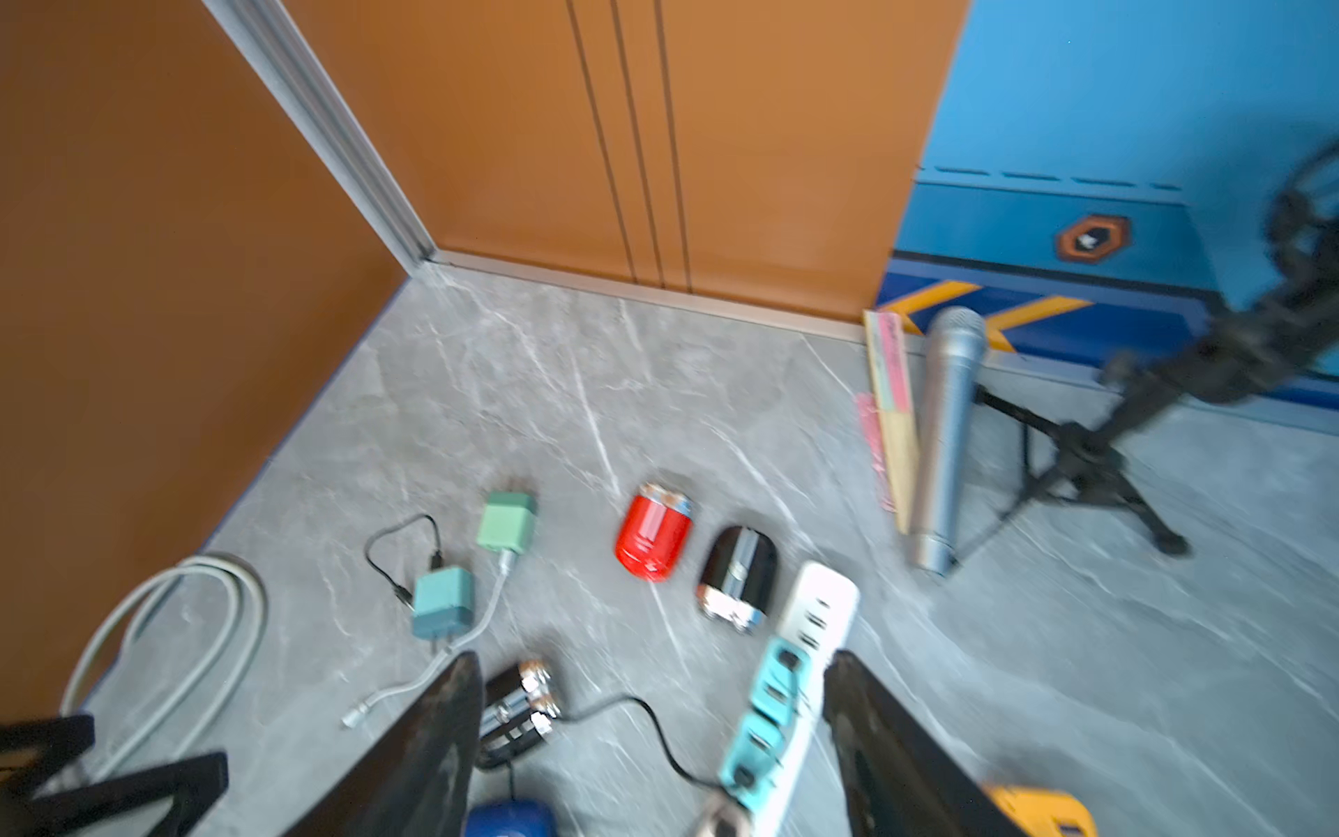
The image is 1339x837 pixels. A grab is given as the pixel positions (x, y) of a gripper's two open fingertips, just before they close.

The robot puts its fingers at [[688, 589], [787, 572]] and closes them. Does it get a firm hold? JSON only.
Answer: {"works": true}

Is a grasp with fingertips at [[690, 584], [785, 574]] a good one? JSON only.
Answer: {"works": true}

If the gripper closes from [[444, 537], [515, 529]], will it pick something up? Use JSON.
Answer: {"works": false, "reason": "finger_hits_object"}

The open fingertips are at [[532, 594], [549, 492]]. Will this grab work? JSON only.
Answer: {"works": false, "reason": "slips"}

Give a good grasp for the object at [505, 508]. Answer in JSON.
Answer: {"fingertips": [[480, 564], [544, 492]]}

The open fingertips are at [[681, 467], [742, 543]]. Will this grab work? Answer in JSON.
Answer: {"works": false, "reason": "misses"}

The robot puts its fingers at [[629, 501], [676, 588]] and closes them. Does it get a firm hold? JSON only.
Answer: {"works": true}

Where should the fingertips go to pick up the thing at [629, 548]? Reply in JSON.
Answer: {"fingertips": [[619, 522], [697, 555]]}

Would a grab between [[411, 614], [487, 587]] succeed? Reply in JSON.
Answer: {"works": true}

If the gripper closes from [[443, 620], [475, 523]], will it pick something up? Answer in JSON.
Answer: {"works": false, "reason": "finger_hits_object"}

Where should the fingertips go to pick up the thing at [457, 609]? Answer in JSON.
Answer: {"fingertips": [[440, 667], [471, 549]]}

